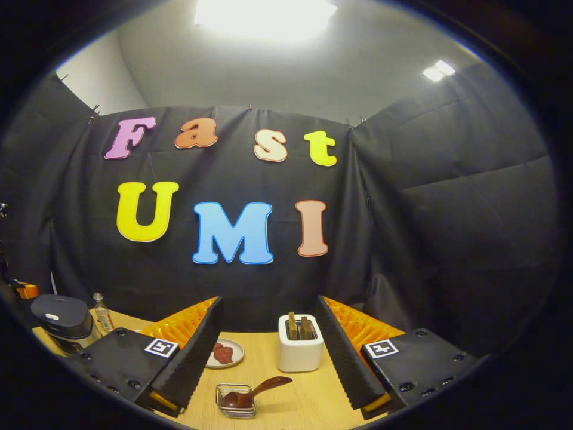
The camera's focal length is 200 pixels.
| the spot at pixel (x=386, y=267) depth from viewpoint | 0.848 m |
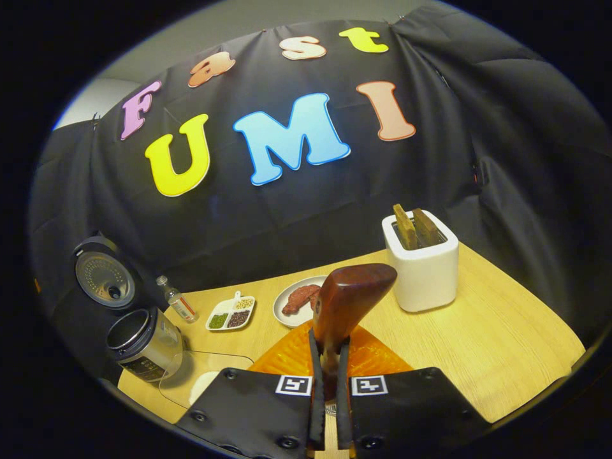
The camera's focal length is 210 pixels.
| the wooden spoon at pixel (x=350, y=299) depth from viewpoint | 0.081 m |
